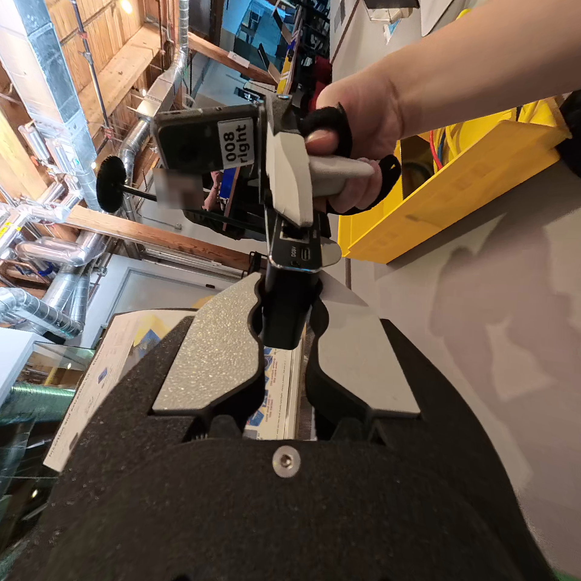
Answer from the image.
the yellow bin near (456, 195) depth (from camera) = 11.9 inches
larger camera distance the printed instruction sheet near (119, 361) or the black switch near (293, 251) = the printed instruction sheet
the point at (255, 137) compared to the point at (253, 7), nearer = the point at (255, 137)
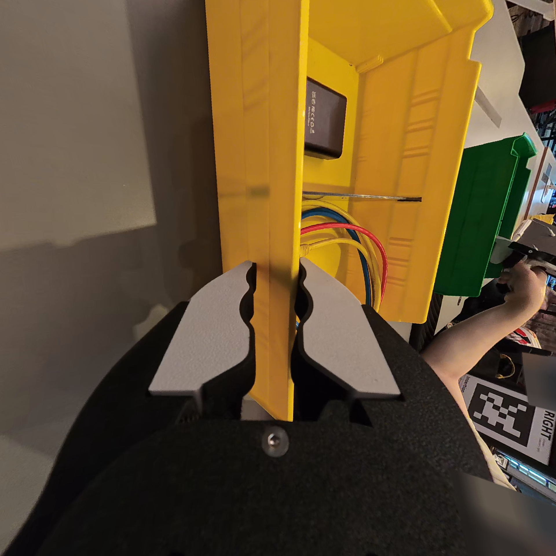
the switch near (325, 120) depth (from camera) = 8.0 inches
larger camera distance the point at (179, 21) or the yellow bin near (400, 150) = the yellow bin near (400, 150)
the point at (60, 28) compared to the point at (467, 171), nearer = the point at (60, 28)
